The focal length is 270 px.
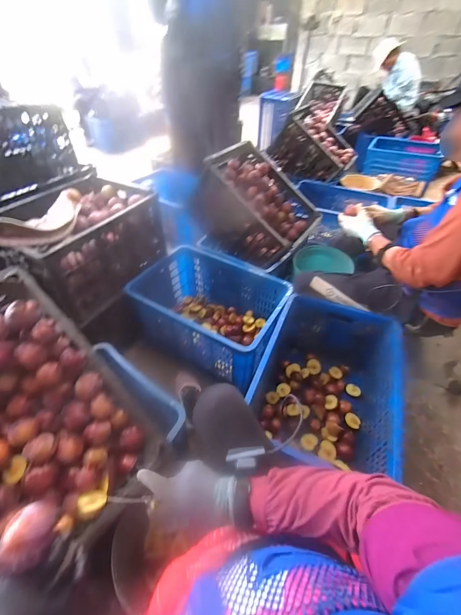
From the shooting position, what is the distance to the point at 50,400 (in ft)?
1.910

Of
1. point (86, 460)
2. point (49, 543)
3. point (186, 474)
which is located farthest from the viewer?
point (86, 460)

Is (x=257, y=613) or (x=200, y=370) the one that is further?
(x=200, y=370)

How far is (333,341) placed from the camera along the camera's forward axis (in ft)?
3.634

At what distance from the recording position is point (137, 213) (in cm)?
94.9

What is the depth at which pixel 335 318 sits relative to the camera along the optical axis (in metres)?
1.077

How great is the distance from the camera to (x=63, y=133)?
1057 mm

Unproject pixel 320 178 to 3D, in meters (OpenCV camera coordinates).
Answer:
(0.611, -0.873, 1.832)

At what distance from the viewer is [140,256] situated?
1.062 m

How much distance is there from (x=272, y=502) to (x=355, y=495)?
11.2cm

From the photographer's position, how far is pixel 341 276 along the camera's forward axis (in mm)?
951

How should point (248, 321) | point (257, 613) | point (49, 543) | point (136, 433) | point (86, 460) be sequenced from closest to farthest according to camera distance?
point (257, 613) < point (49, 543) < point (86, 460) < point (136, 433) < point (248, 321)

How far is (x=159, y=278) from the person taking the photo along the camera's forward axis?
47.54 inches

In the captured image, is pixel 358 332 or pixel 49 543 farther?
pixel 358 332

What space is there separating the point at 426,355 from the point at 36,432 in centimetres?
119.5

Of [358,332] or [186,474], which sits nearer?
[186,474]

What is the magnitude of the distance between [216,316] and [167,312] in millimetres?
381

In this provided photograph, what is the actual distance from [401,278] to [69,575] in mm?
958

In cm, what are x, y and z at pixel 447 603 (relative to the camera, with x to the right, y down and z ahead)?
(13.4, 18.3, 16.7)

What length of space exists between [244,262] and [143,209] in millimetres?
473

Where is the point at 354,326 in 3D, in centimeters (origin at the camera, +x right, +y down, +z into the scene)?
(47.6, 7.2, 104.0)

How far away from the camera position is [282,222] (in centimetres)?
130.2

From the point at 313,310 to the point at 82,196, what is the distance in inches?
38.56
